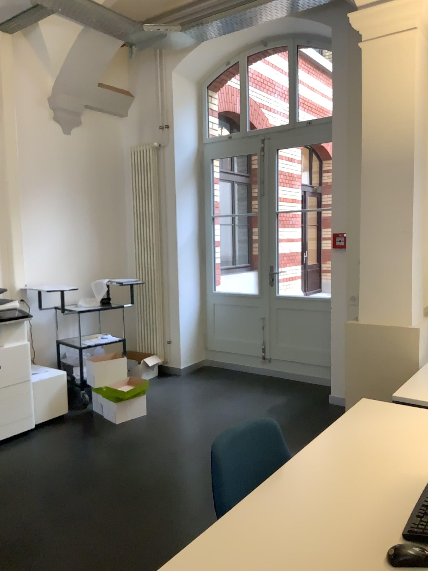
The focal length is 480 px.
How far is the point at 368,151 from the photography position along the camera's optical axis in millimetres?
3119

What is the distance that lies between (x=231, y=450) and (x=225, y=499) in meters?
0.15

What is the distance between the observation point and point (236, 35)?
4.31m

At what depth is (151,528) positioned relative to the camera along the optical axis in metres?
2.56

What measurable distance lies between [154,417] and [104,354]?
0.77 metres

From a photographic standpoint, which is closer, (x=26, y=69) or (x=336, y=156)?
(x=336, y=156)

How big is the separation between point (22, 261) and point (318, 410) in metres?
3.14

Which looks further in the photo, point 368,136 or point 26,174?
point 26,174

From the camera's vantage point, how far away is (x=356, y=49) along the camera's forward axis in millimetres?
3111

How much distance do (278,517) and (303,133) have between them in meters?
3.83

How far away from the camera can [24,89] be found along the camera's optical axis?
4664 millimetres

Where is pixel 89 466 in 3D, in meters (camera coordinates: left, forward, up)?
(0.85, 3.27, -1.28)

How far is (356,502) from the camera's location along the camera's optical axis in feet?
4.77

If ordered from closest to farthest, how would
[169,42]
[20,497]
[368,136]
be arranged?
[20,497]
[368,136]
[169,42]

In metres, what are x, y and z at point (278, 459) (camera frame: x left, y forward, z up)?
(-0.25, 1.82, -0.69)

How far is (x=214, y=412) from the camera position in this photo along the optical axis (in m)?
4.27

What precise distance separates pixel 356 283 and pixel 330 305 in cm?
148

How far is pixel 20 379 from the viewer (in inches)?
150

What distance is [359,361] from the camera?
3.21 meters

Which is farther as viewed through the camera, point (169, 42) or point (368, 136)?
point (169, 42)

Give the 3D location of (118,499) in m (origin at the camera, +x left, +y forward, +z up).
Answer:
(0.56, 2.84, -1.31)

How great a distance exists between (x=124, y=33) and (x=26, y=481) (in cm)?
381

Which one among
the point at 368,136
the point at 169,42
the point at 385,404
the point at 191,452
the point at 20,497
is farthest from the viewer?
the point at 169,42
